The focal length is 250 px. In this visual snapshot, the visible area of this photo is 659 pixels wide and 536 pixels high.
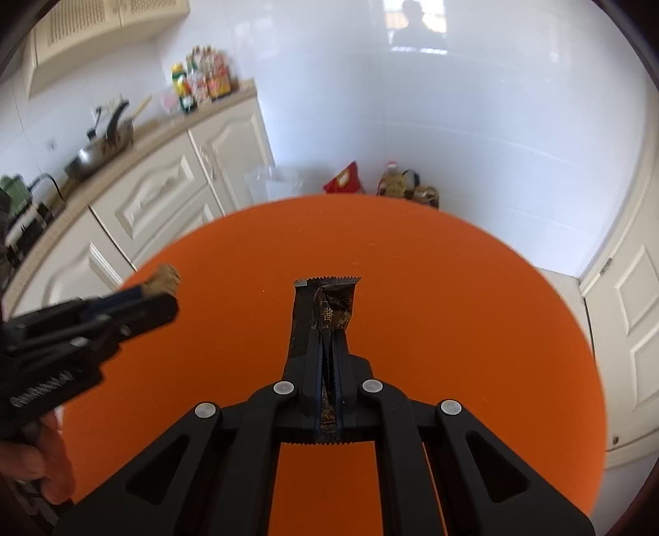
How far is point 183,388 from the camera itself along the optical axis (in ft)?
0.549

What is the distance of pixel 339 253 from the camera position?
24.2cm

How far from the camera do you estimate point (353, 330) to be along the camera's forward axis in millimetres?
187

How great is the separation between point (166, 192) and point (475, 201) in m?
1.194

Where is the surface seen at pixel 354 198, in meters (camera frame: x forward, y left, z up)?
(0.306, -0.039, 0.090)

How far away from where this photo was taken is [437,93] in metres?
0.679

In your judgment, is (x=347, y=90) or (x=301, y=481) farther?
(x=347, y=90)

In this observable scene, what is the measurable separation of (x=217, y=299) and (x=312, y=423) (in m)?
0.188

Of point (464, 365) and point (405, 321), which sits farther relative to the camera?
point (405, 321)

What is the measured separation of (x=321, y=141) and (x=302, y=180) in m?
0.313

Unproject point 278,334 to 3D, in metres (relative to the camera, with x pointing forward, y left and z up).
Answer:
(0.193, 0.035, -0.049)

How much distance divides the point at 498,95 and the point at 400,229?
2.792 feet

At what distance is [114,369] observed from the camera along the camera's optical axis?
0.184m

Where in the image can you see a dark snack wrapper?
(325, 305)

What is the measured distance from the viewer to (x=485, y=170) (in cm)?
81.5

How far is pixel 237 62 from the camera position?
0.792m

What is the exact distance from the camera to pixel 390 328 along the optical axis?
18.3 centimetres

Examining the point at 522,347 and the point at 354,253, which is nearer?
the point at 522,347
